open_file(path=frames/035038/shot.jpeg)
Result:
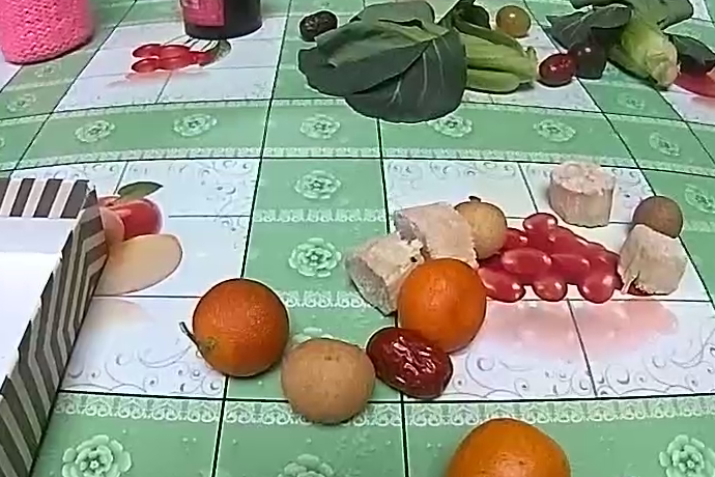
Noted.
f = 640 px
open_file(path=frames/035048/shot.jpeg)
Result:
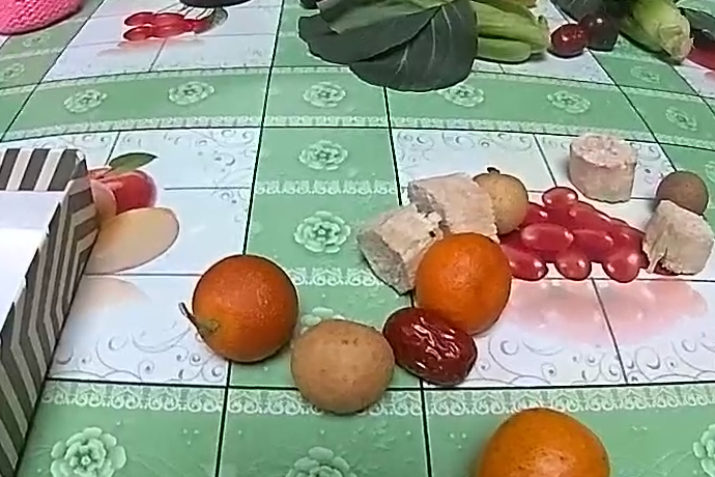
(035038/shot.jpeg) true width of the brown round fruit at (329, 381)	3 cm
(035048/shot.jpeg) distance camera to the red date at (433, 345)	18 cm
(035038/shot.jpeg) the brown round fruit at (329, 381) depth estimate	19 cm
